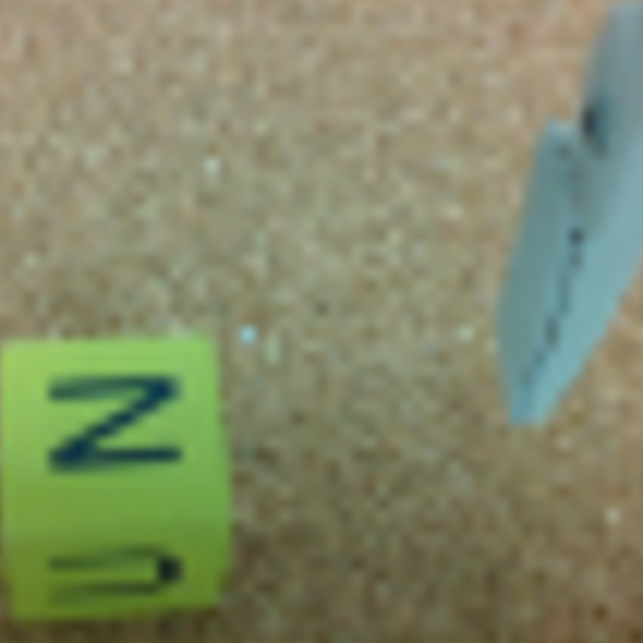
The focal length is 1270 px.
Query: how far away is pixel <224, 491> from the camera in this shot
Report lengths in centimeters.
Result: 19.6 cm
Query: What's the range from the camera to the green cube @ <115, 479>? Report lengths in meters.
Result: 0.194 m
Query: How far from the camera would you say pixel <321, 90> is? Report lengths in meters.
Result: 0.291 m
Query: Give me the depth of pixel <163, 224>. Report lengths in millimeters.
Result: 265 mm
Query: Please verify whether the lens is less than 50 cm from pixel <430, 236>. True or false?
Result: true
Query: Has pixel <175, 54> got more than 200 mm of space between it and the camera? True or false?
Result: true
